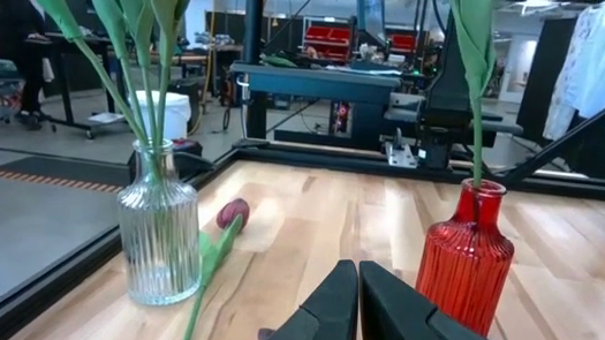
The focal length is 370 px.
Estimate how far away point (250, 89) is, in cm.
104.0
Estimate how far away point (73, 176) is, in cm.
285.8
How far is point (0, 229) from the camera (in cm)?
204.3
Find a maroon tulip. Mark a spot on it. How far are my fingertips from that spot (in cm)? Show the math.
Where the fingertips would meet: at (359, 276), depth ≈ 11.0 cm
Maroon tulip: at (233, 213), depth ≈ 41.5 cm
Forward = object depth - fingertip depth = 41.5 - 11.0 = 30.5 cm
Right of the fingertips ≈ -11.2 cm
Down from the fingertips ≈ -1.6 cm
Distance = sqrt(forward^2 + right^2 + down^2) = sqrt(30.5^2 + (-11.2)^2 + (-1.6)^2) = 32.5 cm
